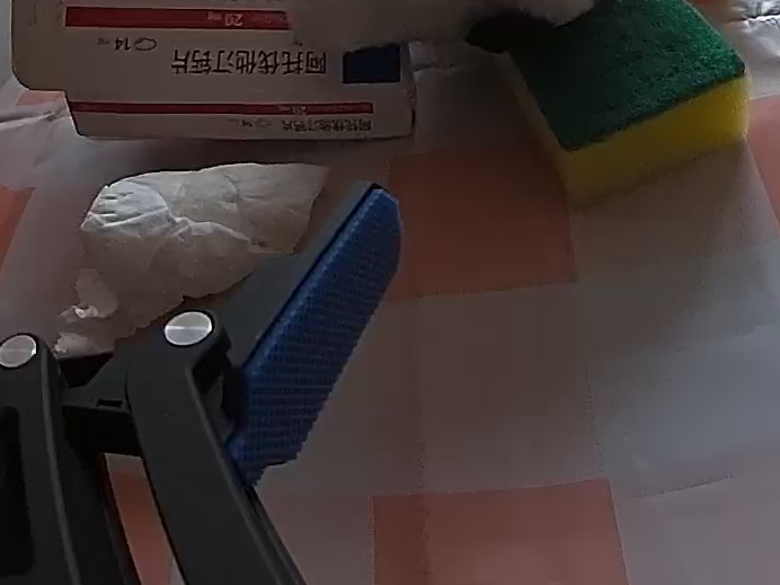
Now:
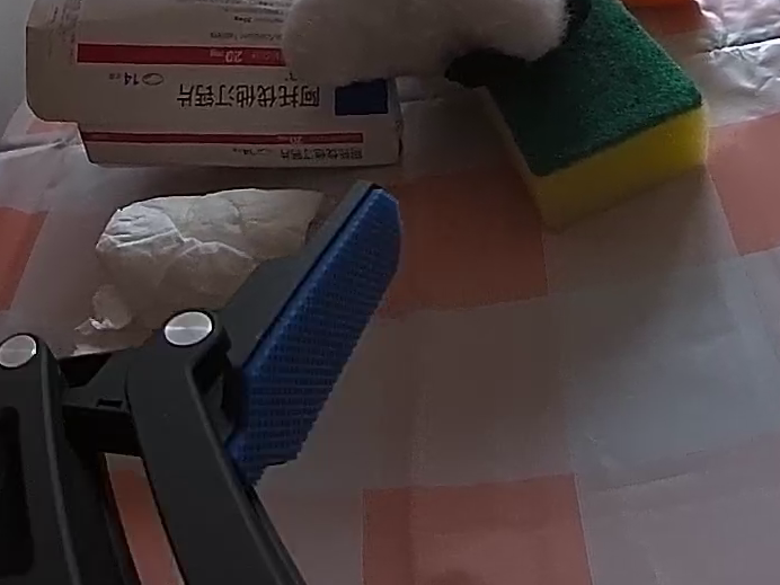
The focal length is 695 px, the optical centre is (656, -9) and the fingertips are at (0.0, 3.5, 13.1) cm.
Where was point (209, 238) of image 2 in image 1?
[202, 218]
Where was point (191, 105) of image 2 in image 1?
[186, 72]
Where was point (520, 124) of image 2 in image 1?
[545, 94]
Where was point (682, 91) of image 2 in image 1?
[724, 59]
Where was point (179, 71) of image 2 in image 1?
[174, 35]
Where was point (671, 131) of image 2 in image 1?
[711, 102]
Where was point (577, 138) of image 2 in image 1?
[610, 109]
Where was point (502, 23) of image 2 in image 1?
out of view
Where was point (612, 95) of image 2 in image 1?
[647, 63]
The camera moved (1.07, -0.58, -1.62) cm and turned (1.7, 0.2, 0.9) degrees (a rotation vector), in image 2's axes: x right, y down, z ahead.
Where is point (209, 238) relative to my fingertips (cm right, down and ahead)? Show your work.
In image 1: (202, 218)
Lens distortion: too large to triangulate
Depth ≈ 16.6 cm
Right of the camera ≈ -13.3 cm
Down from the camera ≈ 7.4 cm
Offset = (right, down, depth) − fingertips = (-13.3, 7.4, 16.6) − (0.0, 3.5, 13.1) = (-13.3, 3.9, 3.5) cm
Between the fingers? no
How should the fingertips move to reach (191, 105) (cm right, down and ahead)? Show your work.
In image 1: (186, 72)
Lens distortion: too large to triangulate
Depth ≈ 20.2 cm
Right of the camera ≈ -16.4 cm
Down from the camera ≈ 4.0 cm
Offset = (right, down, depth) − fingertips = (-16.4, 4.0, 20.2) − (0.0, 3.5, 13.1) = (-16.4, 0.5, 7.1) cm
Between the fingers? no
